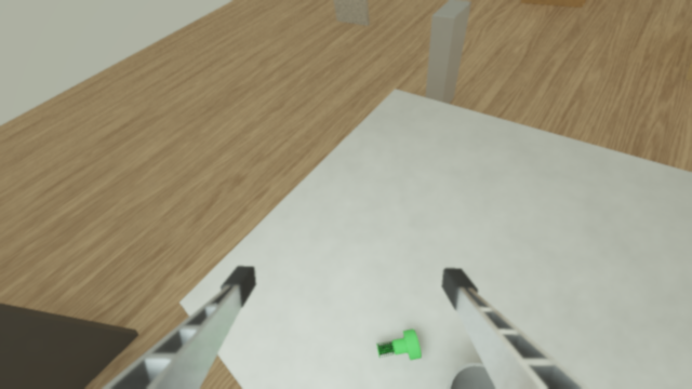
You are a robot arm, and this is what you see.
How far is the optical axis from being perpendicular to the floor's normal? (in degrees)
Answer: 53
